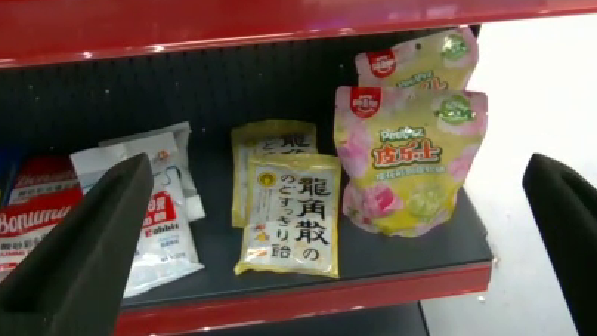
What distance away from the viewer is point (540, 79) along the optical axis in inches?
62.86

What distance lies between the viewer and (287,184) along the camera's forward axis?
68.4cm

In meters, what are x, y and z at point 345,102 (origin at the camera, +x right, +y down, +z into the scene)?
(0.055, -0.074, 0.567)

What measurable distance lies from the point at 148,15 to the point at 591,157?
1455 millimetres

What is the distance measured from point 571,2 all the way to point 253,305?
1.540 feet

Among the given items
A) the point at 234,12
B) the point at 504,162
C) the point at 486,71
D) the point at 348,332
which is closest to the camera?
the point at 234,12

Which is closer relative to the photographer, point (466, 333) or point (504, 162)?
point (466, 333)

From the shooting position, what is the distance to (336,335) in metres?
0.966

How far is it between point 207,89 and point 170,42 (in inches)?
17.67

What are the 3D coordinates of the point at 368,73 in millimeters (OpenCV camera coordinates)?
(86, -114, 594)

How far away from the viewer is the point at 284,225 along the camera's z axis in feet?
2.098

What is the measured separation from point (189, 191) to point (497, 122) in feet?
3.706

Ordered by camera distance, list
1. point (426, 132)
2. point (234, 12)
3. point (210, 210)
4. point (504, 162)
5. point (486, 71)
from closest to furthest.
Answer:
1. point (234, 12)
2. point (426, 132)
3. point (210, 210)
4. point (504, 162)
5. point (486, 71)

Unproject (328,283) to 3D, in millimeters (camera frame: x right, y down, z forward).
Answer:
(40, 148, 614)

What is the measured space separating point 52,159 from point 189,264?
310mm

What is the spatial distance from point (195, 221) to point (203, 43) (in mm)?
417

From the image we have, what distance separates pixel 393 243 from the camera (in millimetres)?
649

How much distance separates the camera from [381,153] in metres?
0.578

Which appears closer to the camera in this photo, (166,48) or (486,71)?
(166,48)

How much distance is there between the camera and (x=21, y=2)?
0.903ft

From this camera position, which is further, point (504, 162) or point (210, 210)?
point (504, 162)

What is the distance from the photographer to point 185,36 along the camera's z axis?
0.292 m

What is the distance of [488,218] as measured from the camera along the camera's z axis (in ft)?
4.203
